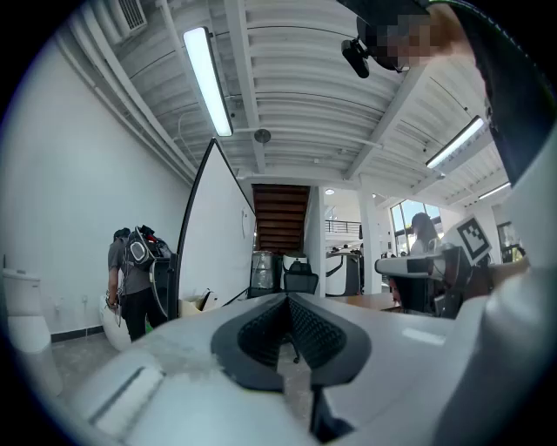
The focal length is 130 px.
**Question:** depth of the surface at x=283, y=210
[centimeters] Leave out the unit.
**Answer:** 321.1

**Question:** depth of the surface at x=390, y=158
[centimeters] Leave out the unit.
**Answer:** 185.8

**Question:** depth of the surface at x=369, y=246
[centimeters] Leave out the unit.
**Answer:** 203.2

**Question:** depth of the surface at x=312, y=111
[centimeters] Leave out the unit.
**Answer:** 134.9

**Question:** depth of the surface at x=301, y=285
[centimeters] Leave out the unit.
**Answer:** 179.5

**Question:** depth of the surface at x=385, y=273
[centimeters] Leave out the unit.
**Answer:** 18.3

